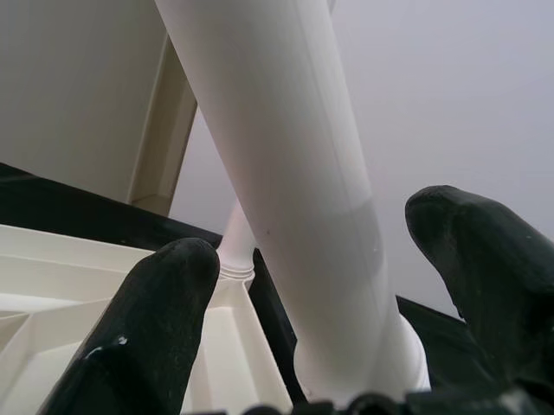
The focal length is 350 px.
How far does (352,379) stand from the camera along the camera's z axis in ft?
0.324

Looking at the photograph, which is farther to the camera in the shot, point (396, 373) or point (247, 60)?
point (396, 373)

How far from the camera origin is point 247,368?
30.8cm

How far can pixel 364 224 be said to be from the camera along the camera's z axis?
0.287 feet

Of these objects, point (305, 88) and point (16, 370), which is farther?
point (16, 370)

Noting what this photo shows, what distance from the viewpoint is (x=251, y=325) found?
34.5cm

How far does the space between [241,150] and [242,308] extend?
32.3 cm

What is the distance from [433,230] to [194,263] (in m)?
0.061

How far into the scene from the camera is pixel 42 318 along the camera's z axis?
0.815 ft

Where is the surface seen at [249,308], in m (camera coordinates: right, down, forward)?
(-0.030, 0.107, 0.365)

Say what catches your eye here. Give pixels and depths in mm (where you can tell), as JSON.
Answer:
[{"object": "tabletop", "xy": [95, 213]}, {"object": "white table leg", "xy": [286, 181], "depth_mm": 78}]

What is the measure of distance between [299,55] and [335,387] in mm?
89

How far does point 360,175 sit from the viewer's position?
0.275 ft

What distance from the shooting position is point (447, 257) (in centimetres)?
8.3

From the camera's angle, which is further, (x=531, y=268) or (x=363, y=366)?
(x=363, y=366)

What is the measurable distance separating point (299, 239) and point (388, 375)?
0.163 feet

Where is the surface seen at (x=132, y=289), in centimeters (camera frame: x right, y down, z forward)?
(-2.9, 1.7, 7.1)

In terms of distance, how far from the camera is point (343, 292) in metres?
0.090
